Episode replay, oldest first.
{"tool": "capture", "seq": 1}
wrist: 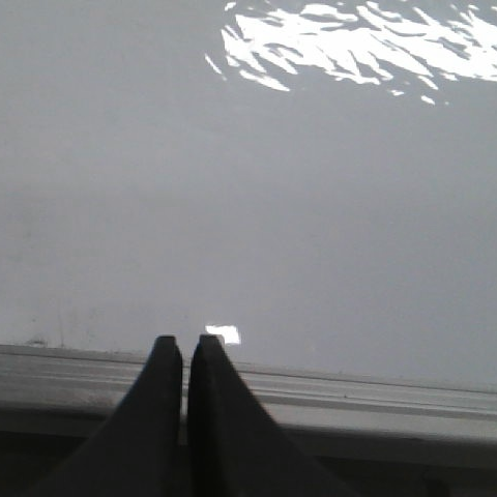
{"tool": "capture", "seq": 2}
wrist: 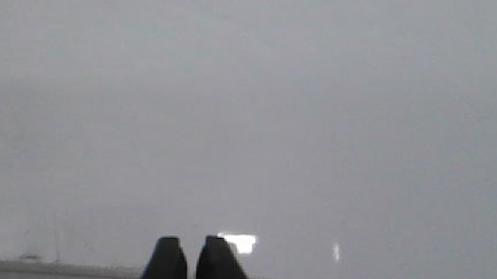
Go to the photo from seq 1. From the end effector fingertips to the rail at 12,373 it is 3.1 in.
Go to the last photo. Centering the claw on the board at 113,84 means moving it 0.9 in to the left and 0.8 in up.
